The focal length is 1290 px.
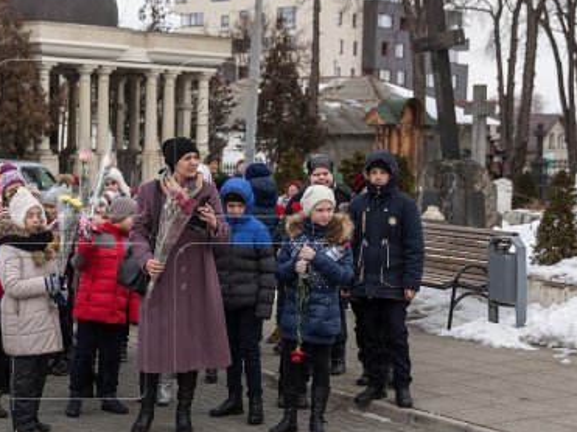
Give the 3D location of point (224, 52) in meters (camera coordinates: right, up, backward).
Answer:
(-2.66, 6.84, -53.73)

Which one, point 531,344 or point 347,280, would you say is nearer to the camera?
point 347,280

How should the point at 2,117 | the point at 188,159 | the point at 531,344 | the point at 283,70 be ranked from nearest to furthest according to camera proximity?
the point at 188,159 → the point at 531,344 → the point at 2,117 → the point at 283,70

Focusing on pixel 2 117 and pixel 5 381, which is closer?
pixel 5 381

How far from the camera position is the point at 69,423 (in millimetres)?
9143

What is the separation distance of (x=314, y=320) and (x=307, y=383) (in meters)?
0.97

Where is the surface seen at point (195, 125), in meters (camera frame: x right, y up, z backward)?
(-3.94, 3.85, -54.38)

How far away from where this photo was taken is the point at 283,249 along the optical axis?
9.15m

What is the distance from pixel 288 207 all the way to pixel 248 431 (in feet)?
12.9

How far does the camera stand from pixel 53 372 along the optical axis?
36.3 ft

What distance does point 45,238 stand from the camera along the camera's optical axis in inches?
344

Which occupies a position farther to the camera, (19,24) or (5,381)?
(19,24)

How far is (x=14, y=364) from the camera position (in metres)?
8.71

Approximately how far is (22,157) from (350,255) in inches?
1416

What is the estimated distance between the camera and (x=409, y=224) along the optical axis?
980 centimetres

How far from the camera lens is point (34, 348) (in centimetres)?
864

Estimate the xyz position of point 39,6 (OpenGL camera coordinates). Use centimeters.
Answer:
(-946, 798, -4850)

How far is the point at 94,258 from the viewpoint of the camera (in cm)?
934

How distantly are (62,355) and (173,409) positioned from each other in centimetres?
170

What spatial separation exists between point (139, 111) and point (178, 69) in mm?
3255

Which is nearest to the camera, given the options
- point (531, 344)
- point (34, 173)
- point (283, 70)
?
point (531, 344)

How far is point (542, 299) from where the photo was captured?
13891mm

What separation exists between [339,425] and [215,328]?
1290mm
